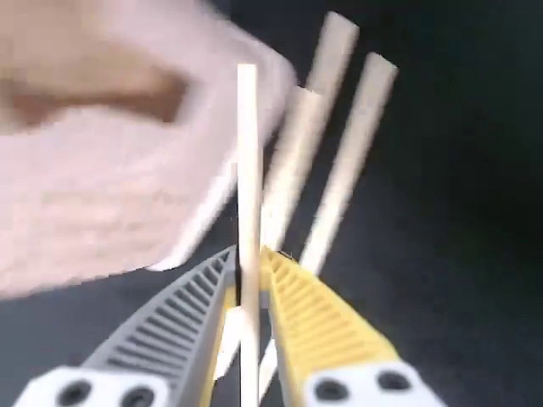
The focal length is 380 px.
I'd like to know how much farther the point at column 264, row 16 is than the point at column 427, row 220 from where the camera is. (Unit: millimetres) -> 42 millimeters
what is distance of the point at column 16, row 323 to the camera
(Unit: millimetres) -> 311 millimeters
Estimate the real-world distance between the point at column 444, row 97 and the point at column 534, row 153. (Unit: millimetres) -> 44 millimeters
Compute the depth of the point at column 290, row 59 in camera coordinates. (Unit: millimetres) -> 213 millimeters
